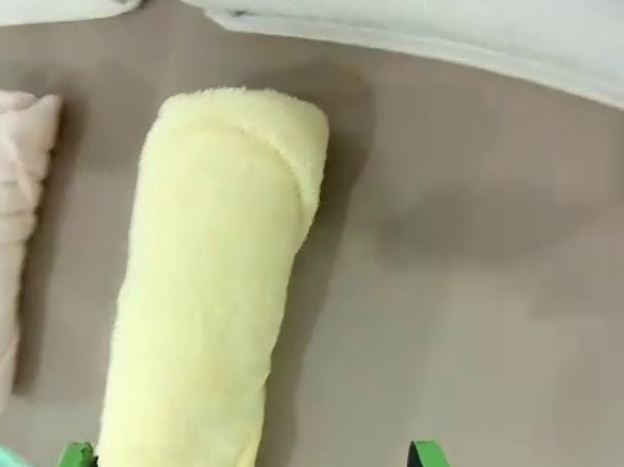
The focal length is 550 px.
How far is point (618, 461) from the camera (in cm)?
20.9
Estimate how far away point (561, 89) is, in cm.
19.5
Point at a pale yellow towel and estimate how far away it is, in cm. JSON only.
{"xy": [214, 286], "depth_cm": 21.4}
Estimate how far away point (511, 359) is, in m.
0.225
